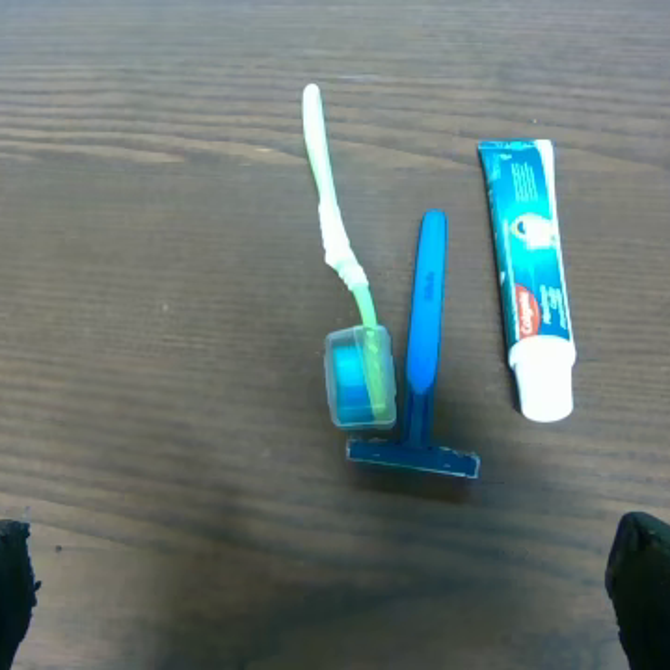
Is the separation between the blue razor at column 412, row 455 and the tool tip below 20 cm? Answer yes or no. Yes.
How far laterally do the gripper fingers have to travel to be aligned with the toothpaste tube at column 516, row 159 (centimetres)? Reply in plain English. 8.9 cm to the right to line up with the toothpaste tube at column 516, row 159.
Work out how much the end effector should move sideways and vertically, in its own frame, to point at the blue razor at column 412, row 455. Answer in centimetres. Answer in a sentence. Move the gripper 3.4 cm to the right and 4.8 cm down.
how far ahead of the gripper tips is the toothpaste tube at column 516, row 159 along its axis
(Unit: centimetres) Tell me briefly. 19.3 cm or so.
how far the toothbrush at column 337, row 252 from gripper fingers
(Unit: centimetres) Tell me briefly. 17.1 cm away.
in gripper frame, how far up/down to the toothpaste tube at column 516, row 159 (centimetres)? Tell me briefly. You'd move 2.7 cm up.
